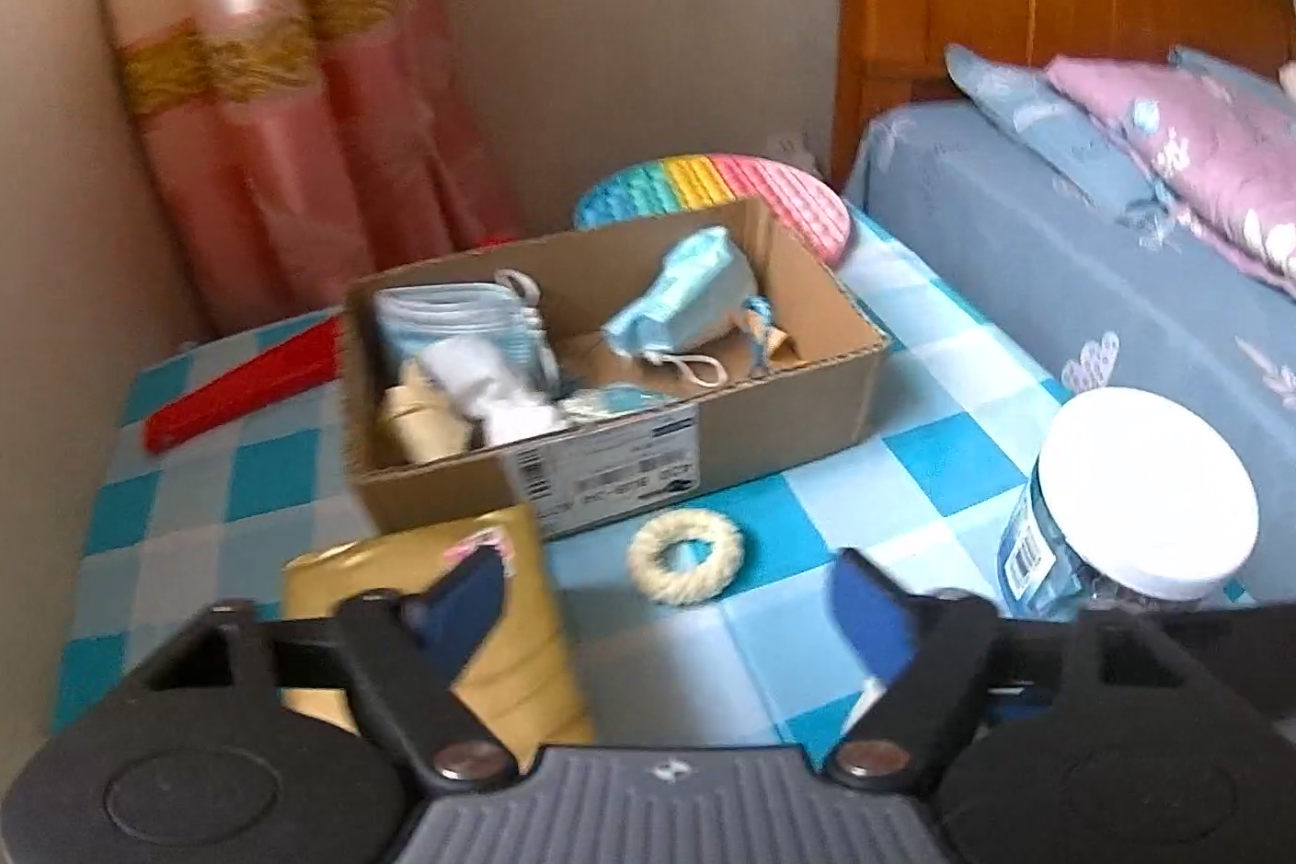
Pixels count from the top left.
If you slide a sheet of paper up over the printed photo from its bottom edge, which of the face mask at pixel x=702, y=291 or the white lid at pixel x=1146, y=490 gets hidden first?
the white lid
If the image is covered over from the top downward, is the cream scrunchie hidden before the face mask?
no
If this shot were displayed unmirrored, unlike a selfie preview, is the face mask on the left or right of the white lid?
left
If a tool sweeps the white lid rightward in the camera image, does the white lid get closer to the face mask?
no
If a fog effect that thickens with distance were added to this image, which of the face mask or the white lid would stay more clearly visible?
the white lid
